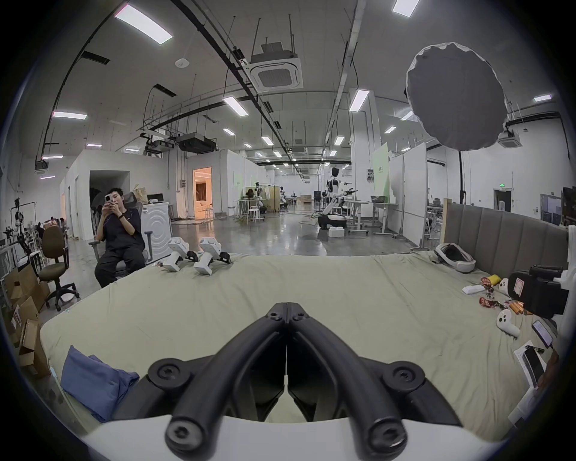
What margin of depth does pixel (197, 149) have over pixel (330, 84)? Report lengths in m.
1.78 m.

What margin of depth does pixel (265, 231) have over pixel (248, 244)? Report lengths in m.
0.97 m.

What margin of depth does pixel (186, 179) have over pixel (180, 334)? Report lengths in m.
6.28 m.

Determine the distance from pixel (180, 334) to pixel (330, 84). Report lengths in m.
6.82 m.

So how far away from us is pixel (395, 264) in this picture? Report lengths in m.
0.82 m.

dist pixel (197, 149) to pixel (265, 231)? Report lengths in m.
5.06 m.

